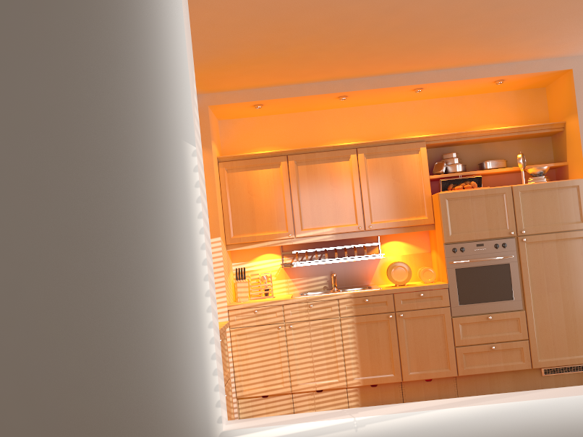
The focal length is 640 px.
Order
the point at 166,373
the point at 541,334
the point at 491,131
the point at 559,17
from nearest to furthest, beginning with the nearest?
1. the point at 166,373
2. the point at 559,17
3. the point at 541,334
4. the point at 491,131

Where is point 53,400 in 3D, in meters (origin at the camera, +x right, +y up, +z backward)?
(-0.62, -0.47, -1.67)

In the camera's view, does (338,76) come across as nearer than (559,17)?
No

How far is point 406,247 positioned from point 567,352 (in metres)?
1.59

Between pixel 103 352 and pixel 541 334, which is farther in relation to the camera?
pixel 541 334

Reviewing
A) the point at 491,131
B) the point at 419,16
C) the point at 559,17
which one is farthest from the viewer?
the point at 491,131

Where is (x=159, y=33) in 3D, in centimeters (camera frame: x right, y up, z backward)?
(-35, 49, -171)

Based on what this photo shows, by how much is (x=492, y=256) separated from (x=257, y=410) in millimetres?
2302

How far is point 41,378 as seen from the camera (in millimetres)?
1672

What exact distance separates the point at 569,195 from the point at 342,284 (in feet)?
6.75

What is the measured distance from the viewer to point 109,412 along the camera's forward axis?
1.66 m

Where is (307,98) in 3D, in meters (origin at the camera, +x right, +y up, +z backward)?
(0.14, 1.00, -5.37)

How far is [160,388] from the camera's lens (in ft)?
5.46

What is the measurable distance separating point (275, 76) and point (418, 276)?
83.1 inches

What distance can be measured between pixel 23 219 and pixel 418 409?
1.15 metres

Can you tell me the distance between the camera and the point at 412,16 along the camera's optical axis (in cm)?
393

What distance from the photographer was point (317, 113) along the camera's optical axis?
5866mm

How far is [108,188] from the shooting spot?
169 centimetres

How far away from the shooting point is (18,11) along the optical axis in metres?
1.72

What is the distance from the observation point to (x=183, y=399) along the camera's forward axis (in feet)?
5.44

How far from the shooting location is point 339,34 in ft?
13.6

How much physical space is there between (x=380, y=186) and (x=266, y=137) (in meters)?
1.16

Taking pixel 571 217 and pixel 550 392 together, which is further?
pixel 571 217
